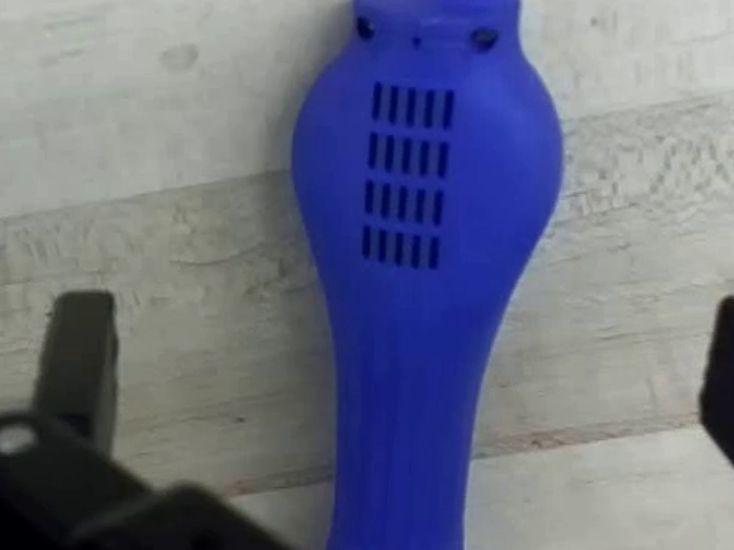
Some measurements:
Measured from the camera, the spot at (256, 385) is 285 mm away.
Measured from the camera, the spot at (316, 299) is 275 mm away.
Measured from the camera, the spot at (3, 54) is 235 mm away.
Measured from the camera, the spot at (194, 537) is 92 mm away.
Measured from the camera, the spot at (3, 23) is 231 mm away.
